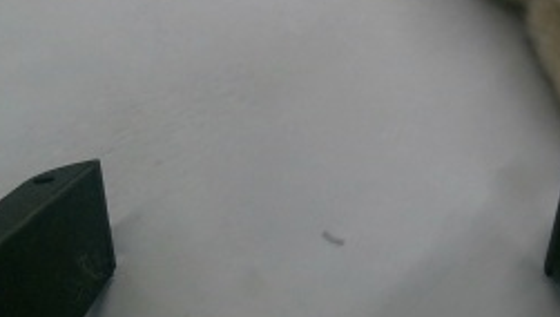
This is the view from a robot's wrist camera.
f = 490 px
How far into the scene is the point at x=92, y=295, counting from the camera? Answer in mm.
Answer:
approximately 86 mm
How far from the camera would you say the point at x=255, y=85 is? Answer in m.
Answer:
approximately 0.121 m
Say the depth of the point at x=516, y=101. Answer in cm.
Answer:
approximately 11.9 cm
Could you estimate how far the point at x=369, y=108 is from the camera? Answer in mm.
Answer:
approximately 118 mm
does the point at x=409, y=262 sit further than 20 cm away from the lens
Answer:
no
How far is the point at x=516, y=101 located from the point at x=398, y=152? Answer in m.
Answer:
approximately 0.035 m
